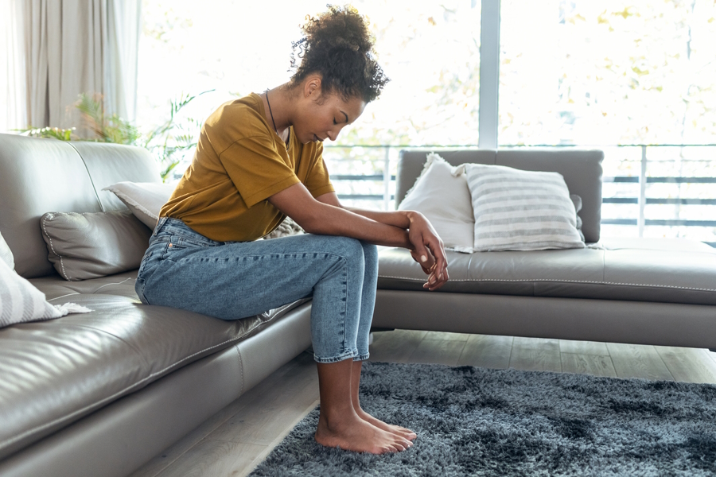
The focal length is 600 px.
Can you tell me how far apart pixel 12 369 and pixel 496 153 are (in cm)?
235

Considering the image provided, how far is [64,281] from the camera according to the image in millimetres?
1845

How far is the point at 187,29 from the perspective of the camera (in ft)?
16.0

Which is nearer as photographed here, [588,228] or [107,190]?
[107,190]

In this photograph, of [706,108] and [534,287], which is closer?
[534,287]

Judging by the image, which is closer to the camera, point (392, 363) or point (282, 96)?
point (282, 96)

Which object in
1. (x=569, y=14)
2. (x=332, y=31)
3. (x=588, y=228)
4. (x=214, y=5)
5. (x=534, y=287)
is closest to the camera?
(x=332, y=31)

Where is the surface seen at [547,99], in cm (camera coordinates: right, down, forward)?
(128, -93, 404)

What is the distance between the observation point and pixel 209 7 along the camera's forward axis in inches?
190

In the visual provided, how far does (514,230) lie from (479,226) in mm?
148

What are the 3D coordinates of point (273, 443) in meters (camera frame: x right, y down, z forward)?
(-0.22, 0.53, 1.56)

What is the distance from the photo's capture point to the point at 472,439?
4.98 feet

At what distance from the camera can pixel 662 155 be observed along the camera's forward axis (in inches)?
151

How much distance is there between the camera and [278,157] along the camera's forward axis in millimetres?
1398

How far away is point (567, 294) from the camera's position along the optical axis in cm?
213

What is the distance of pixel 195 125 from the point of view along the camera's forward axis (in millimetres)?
4094

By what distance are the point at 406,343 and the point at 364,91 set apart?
142 centimetres

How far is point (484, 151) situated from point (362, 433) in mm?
1808

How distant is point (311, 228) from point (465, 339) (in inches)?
59.3

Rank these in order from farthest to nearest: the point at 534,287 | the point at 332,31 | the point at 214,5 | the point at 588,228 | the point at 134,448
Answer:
the point at 214,5
the point at 588,228
the point at 534,287
the point at 332,31
the point at 134,448

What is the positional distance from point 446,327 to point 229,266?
1111 mm

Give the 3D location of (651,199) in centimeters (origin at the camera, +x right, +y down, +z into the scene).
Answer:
(190, -25, 389)

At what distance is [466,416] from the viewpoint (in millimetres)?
1677
